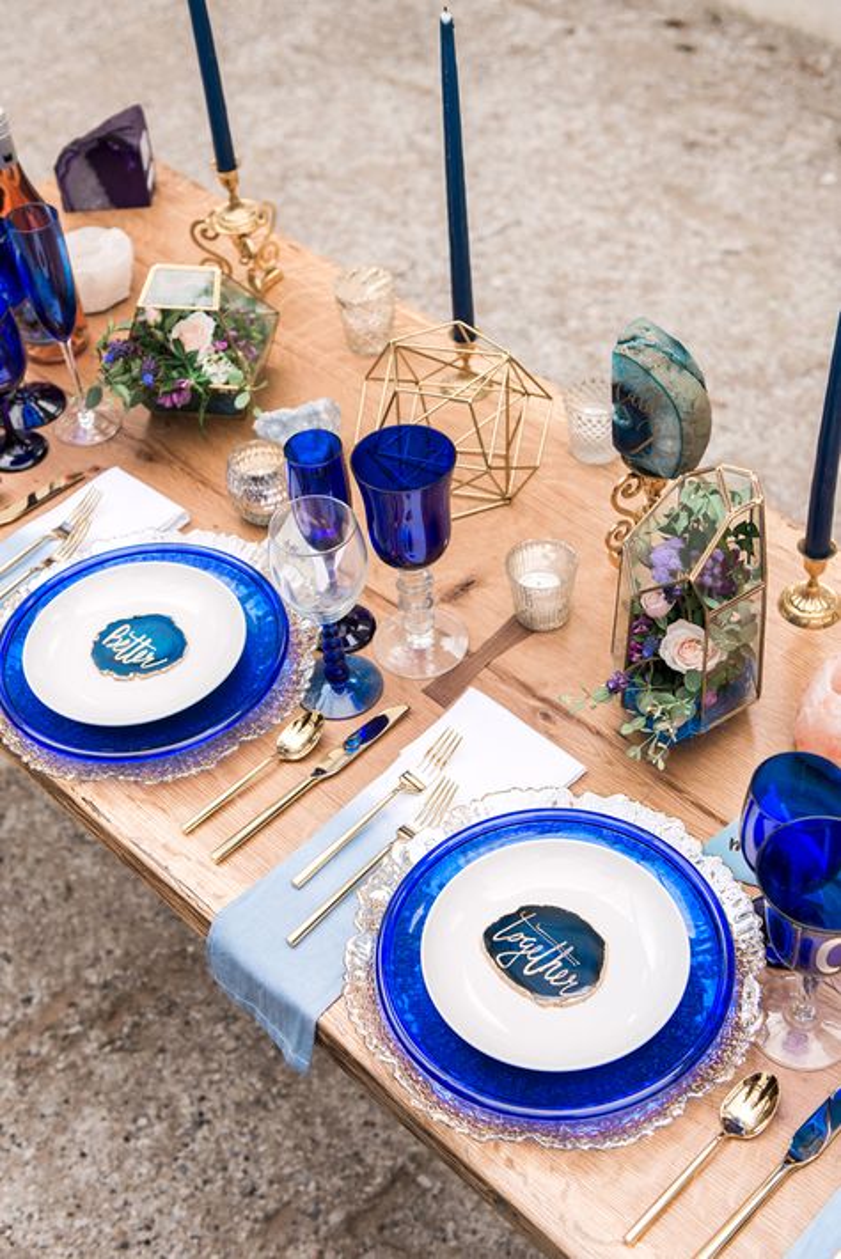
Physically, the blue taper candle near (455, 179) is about 0.3 m in length.
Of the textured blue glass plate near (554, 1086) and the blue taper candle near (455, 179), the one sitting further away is the blue taper candle.
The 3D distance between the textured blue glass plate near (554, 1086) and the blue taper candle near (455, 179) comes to 0.9 m.
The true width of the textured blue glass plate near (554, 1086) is 0.3 m.
